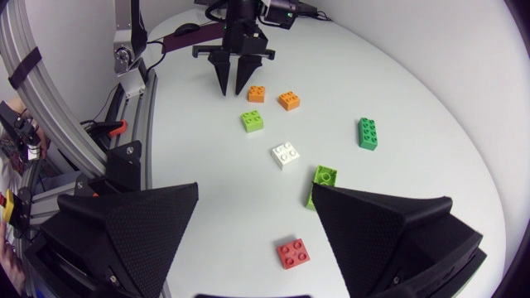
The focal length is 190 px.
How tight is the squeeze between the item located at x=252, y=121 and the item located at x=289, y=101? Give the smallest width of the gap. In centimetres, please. Roughly 6.1 cm.
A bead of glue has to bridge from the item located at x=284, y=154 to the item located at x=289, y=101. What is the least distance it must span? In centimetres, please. Roughly 9.5 cm.
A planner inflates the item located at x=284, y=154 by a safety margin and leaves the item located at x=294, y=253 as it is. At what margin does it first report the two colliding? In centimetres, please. Roughly 10.9 cm.
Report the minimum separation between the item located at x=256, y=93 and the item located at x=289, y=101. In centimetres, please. Roughly 3.0 cm.
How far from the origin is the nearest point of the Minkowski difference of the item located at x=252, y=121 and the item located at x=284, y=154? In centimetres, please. Roughly 5.6 cm.
